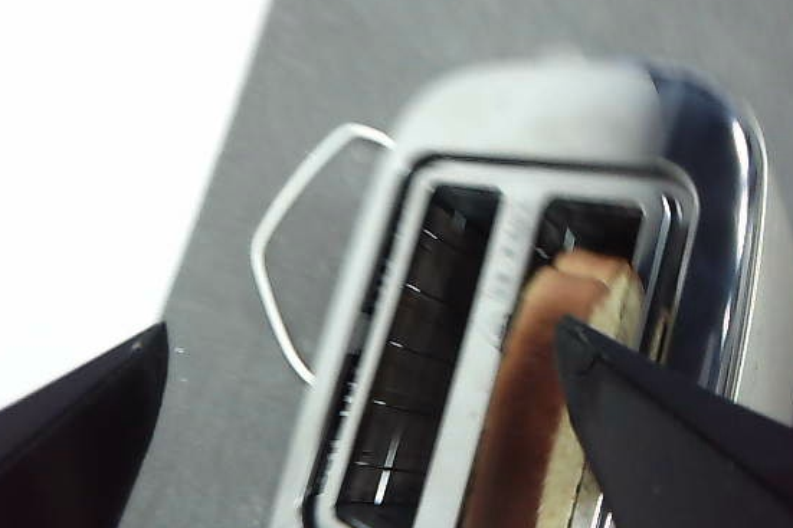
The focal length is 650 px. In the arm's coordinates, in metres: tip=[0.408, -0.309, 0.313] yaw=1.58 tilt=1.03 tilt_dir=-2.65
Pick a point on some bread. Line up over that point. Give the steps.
Bread: pixel (528, 468)
Going straight down, the gripper lands at: (522, 401)
Error right in the image ≈ -0.002 m
Error up in the image ≈ -0.017 m
Image right, in the arm's axes = (cos(yaw), sin(yaw)) = (cos(1.58), sin(1.58)) = (-0.009, 1.000)
Image up, in the arm's axes = (-sin(yaw), cos(yaw)) = (-1.000, -0.009)
Move = error right · image right + error up · image up = -0.002 · (-0.009, 1.000) + (-0.017) · (-1.000, -0.009) = (0.017, -0.002) m
Target = tip + move = (0.408, -0.309) + (0.017, -0.002) = (0.425, -0.311) m
Length of the move = √(0.017² + (-0.002)²) = 0.017 m
Lined up to begin with (within 0.02 m)? 0.017 < 0.02, so yes
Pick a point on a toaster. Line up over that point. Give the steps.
Toaster: pixel (518, 164)
Going straight down, the gripper lands at: (522, 401)
Error right in the image ≈ -0.005 m
Error up in the image ≈ 0.098 m
Image right, in the arm's axes = (cos(yaw), sin(yaw)) = (cos(1.58), sin(1.58)) = (-0.009, 1.000)
Image up, in the arm's axes = (-sin(yaw), cos(yaw)) = (-1.000, -0.009)
Move = error right · image right + error up · image up = -0.005 · (-0.009, 1.000) + 0.098 · (-1.000, -0.009) = (-0.098, -0.006) m
Target = tip + move = (0.408, -0.309) + (-0.098, -0.006) = (0.310, -0.315) m
Length of the move = √((-0.098)² + (-0.006)²) = 0.098 m
Lined up to begin with (within 0.02 m)? 0.098 ≥ 0.02, so no
